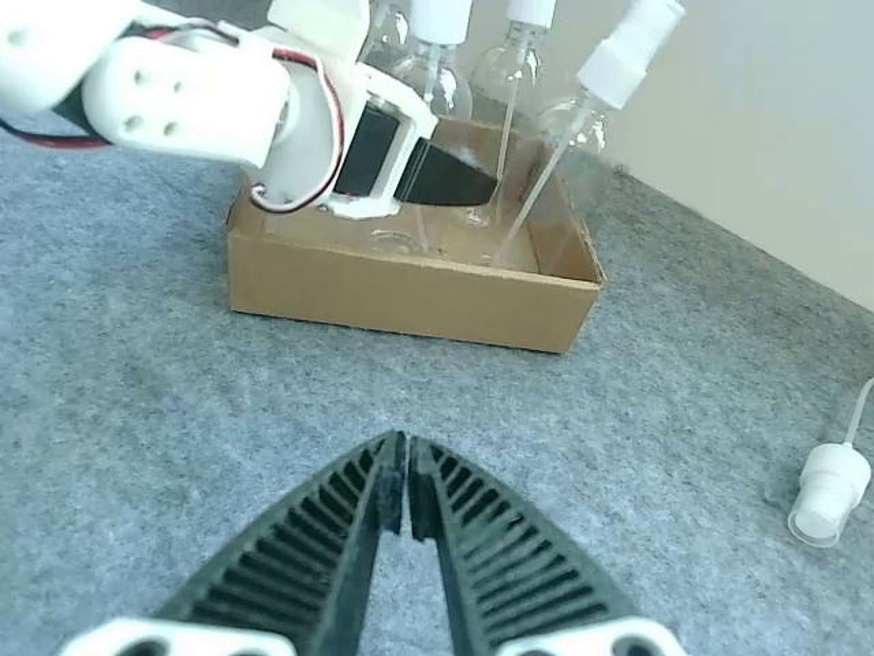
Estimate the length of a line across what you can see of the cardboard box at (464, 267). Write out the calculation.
Actual size ≈ 15.4 cm
Endpoints: (229, 277), (597, 262)
Size in pixels = √((597 - 229)² + (277 - 262)²) = 368 px
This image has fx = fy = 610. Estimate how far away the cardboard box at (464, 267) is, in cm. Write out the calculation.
Distance from the camera = focal length × actual size / size in pixels = 610 × 15.4 / 368 = 25.5 cm
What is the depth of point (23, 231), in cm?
26.5
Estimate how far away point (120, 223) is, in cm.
28.3
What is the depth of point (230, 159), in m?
0.168
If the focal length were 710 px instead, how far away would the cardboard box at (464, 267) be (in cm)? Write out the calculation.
Distance from the camera = focal length × actual size / size in pixels = 710 × 15.4 / 368 = 29.7 cm
